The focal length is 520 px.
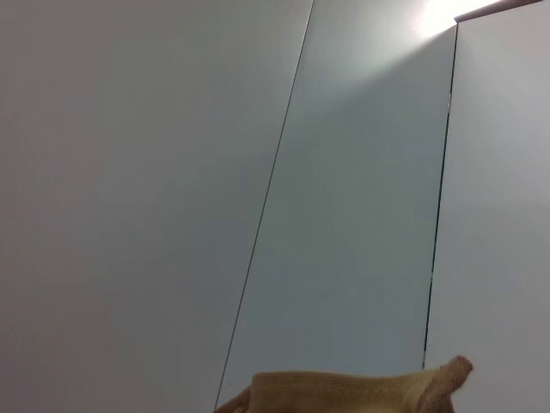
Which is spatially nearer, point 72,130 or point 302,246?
point 72,130

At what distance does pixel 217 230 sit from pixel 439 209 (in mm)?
506

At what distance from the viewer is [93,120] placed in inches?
18.63

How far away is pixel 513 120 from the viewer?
0.92 meters

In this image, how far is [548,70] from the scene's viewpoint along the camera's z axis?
0.92m

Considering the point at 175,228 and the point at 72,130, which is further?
the point at 175,228

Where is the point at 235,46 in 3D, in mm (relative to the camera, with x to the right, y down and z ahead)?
(-39, -193, 622)

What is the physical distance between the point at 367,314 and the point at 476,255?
0.781ft

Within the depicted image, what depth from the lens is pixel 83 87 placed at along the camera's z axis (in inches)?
18.54

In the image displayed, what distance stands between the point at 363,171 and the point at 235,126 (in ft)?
0.83

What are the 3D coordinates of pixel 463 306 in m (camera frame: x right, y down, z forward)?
(0.300, 0.151, 0.814)

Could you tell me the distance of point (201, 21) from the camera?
0.59 m

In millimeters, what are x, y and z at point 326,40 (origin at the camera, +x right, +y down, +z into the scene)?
(82, -244, 760)

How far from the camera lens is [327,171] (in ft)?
2.36

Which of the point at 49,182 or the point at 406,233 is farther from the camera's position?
the point at 406,233

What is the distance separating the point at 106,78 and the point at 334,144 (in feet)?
1.15

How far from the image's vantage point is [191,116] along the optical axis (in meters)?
0.56

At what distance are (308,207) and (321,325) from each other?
0.15m

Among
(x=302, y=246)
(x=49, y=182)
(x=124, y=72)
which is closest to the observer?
(x=49, y=182)

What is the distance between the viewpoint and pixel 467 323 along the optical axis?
0.80m

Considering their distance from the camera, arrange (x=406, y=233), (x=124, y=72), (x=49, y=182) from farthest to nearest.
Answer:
(x=406, y=233) > (x=124, y=72) > (x=49, y=182)

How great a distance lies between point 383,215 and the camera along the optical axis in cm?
79.9

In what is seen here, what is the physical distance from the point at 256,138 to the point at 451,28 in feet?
2.18
